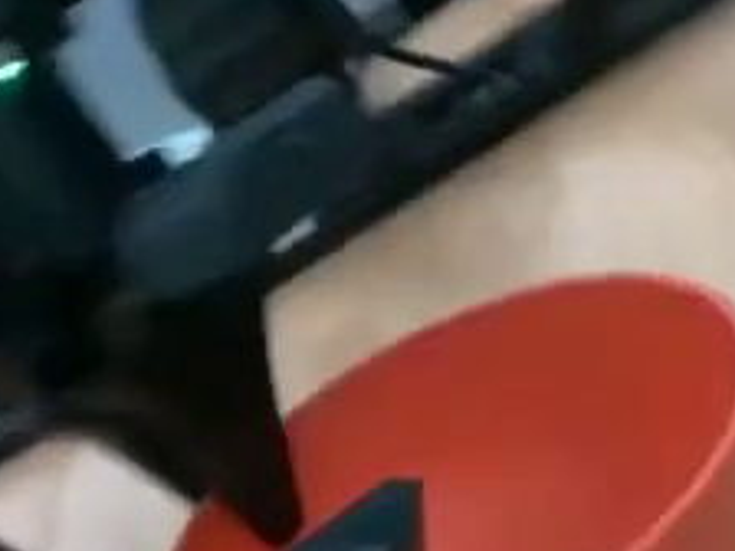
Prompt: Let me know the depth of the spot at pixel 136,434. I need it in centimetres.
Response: Around 27.0 centimetres.

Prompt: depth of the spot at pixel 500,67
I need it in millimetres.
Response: Close to 603 millimetres.

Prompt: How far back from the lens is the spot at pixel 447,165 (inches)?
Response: Its depth is about 23.5 inches.

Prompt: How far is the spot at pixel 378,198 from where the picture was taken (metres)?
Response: Maybe 0.605 metres.

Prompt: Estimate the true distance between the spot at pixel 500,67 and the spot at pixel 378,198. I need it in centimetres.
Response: Best guess: 10.0 centimetres.

